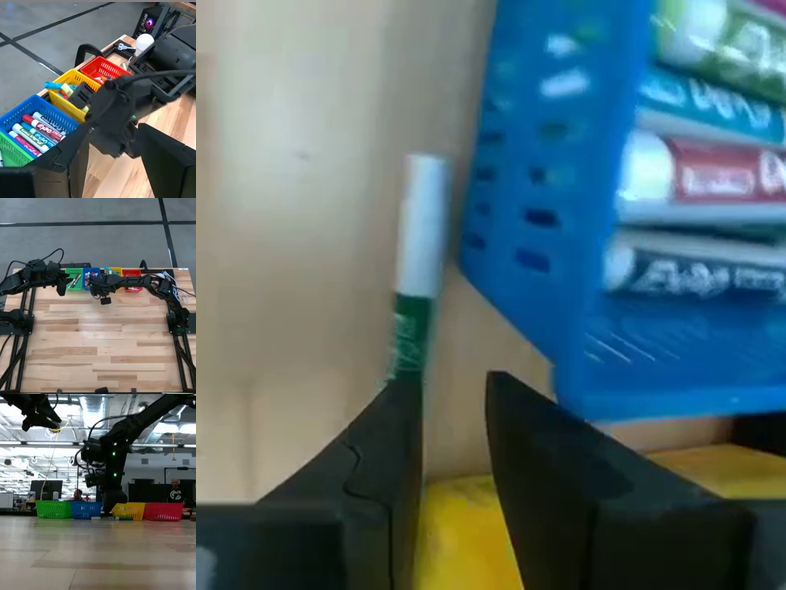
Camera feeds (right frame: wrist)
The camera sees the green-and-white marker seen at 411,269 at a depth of 4.6 inches.
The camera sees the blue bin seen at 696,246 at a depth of 5.7 inches.
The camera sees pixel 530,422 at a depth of 3.3 inches.
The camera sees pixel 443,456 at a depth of 5.5 inches.
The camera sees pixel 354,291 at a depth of 4.6 inches.
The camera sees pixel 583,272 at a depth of 3.1 inches.
